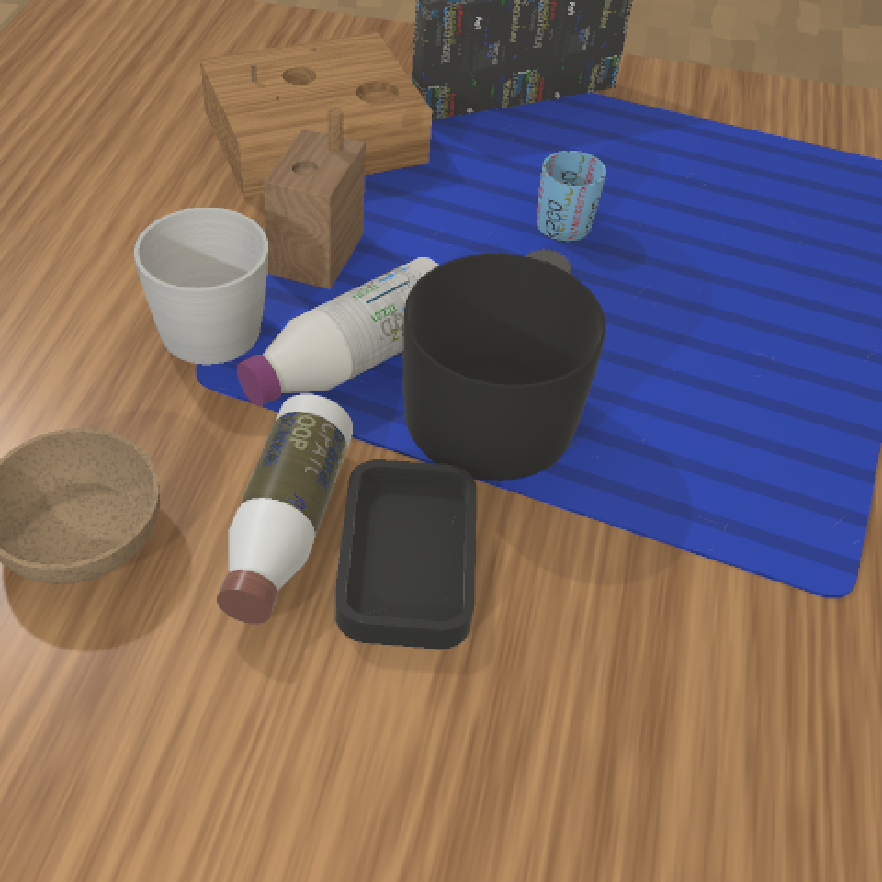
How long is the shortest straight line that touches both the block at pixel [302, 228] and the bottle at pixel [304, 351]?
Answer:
42 millimeters
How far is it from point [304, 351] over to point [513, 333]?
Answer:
141 millimeters
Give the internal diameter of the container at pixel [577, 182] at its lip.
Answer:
42 millimeters
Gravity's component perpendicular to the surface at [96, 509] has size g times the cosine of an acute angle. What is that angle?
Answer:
0°
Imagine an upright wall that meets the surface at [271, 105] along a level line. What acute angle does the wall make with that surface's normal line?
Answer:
0°
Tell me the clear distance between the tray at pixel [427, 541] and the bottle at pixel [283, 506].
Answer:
7 millimeters
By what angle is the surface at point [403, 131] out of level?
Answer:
90°
